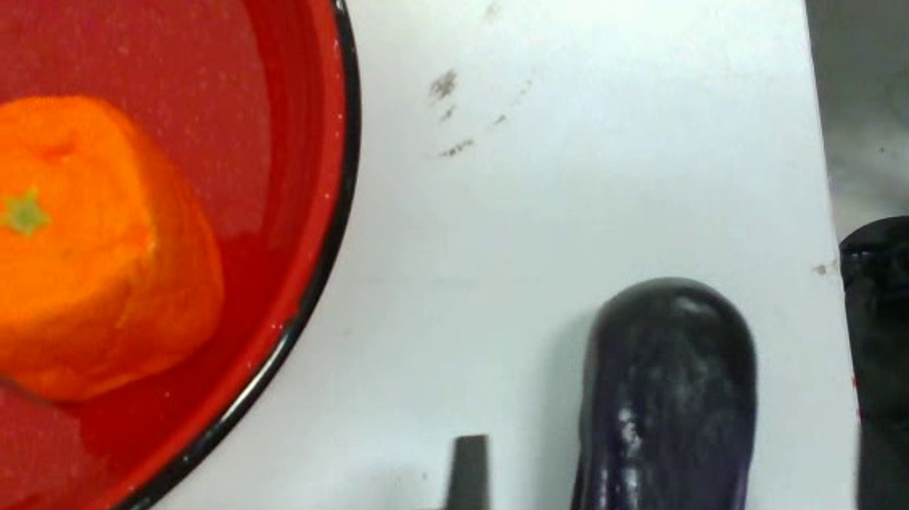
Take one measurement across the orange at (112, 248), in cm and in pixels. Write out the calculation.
True size ≈ 6.5 cm
Edge pixels: (112, 106), (112, 390)
Apparent size = 390 - 106 = 284 px
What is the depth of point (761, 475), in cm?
24.2
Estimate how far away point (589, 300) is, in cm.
25.4
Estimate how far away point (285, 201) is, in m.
0.243
